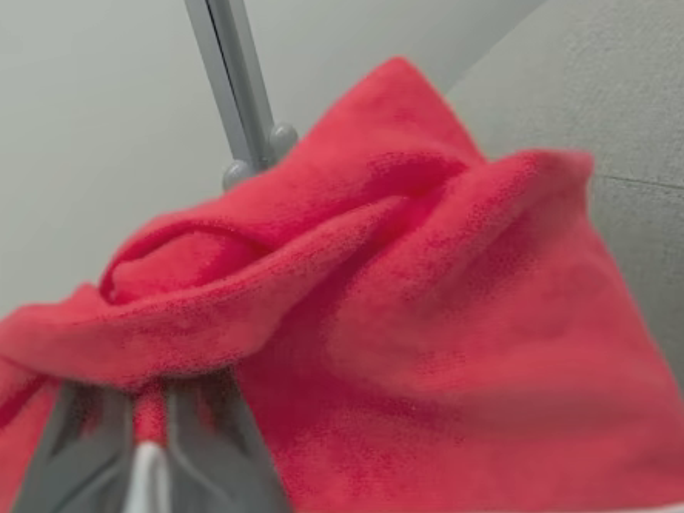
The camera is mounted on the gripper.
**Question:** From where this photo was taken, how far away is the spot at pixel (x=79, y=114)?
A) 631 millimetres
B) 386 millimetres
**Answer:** A)

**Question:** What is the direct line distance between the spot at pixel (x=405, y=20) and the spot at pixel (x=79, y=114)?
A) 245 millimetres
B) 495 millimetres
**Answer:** B)

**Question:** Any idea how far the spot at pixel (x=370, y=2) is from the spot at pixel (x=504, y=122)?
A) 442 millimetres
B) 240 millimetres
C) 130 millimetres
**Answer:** A)

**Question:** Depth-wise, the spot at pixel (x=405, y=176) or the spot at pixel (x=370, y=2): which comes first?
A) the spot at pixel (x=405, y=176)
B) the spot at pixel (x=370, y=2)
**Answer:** A)

